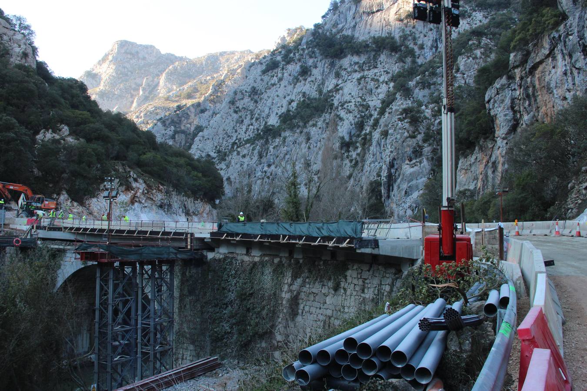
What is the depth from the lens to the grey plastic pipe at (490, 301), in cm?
533.6
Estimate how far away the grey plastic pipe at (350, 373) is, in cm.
505.9
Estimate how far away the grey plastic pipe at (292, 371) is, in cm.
564.1
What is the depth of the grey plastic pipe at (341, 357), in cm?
519.1
